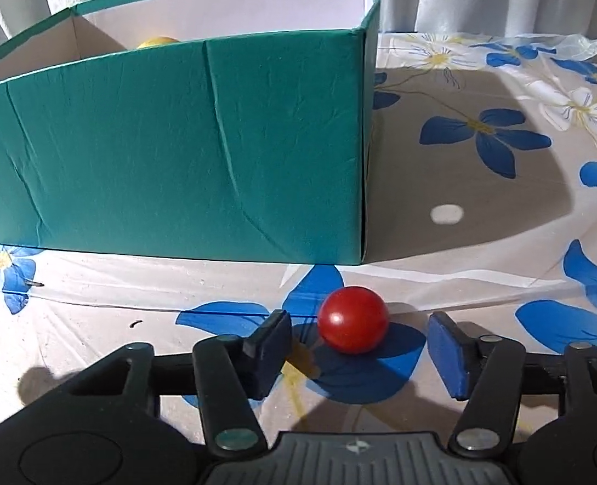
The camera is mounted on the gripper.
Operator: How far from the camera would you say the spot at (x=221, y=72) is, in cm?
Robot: 13.0
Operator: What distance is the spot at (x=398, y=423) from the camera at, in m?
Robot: 0.137
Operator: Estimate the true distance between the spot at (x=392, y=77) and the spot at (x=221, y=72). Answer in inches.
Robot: 10.0
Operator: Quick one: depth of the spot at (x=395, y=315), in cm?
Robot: 17.1
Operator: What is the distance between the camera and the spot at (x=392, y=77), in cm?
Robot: 34.1
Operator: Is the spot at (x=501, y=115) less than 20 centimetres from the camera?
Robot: Nope.
